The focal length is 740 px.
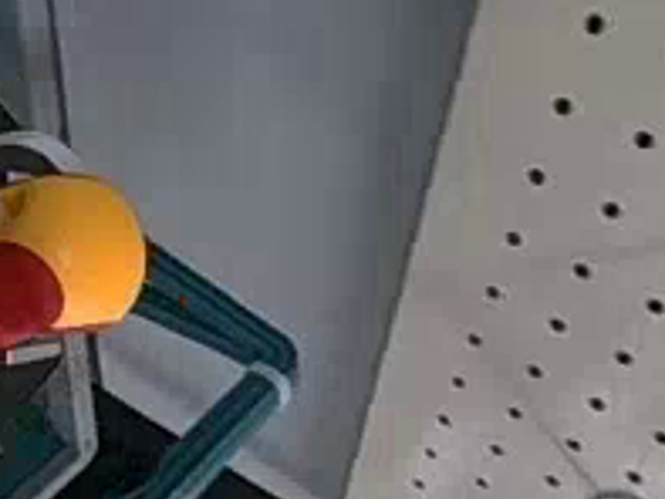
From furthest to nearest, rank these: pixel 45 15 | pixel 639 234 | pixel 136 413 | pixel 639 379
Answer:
pixel 136 413, pixel 639 379, pixel 639 234, pixel 45 15

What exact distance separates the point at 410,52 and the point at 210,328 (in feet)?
0.48

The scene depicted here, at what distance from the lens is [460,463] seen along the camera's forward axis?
0.37 meters

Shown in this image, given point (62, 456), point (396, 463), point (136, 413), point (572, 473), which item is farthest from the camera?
point (136, 413)

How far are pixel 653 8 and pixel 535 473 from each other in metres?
0.22

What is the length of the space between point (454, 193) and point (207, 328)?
110 millimetres

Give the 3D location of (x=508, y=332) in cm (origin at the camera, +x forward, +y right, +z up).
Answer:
(30.9, 7.5, -3.6)

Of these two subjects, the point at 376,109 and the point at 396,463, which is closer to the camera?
the point at 376,109

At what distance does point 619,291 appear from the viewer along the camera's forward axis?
27.0cm

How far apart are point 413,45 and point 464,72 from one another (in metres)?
0.05

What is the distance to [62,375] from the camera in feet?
1.09

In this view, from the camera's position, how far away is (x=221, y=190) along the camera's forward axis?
42.5 centimetres

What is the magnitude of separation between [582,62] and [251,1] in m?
0.17

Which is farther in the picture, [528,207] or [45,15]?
[528,207]

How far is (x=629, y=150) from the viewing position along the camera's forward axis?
0.796 feet

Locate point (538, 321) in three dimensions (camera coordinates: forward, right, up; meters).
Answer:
(0.297, 0.085, -0.030)

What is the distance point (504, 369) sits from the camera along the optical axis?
0.32m

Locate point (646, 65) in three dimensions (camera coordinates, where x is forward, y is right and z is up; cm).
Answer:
(22.7, 9.8, 5.7)

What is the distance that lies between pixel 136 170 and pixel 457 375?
0.794 ft

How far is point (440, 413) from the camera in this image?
35.8 cm

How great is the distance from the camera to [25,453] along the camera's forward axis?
0.36m

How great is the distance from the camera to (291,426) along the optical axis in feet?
1.67
